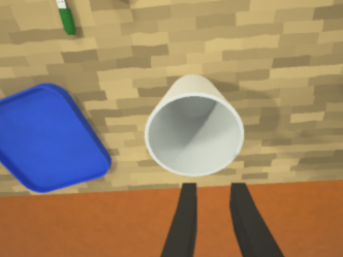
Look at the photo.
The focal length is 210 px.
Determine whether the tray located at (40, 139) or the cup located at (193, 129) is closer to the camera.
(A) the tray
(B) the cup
B
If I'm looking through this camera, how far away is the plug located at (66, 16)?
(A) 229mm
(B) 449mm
A
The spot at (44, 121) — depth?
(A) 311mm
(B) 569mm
A
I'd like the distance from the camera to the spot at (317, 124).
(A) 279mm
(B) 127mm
A
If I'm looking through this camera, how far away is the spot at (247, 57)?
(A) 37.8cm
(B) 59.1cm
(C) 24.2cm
C
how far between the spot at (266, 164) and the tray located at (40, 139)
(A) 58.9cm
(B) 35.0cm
B
